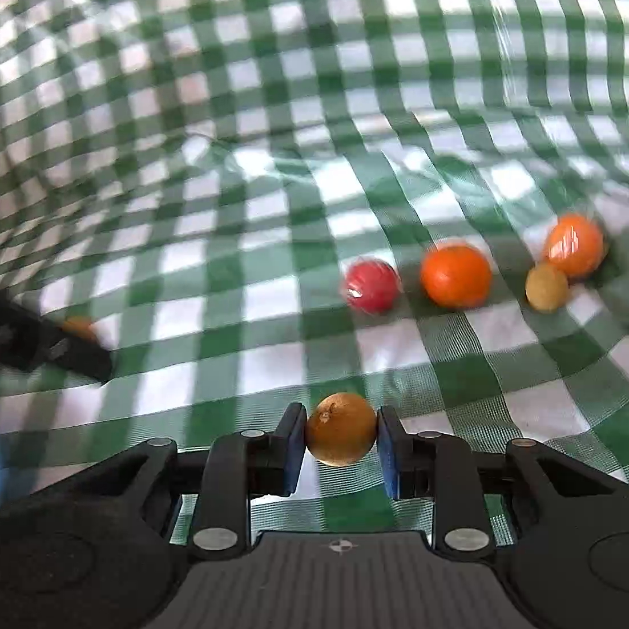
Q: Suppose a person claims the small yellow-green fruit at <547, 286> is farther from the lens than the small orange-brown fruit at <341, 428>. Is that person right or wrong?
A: Right.
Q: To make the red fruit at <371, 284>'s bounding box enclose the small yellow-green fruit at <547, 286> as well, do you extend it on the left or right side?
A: Right.
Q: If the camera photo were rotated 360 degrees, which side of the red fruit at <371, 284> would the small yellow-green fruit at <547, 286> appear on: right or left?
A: Right.
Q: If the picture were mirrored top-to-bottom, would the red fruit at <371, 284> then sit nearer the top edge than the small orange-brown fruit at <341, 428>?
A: No.
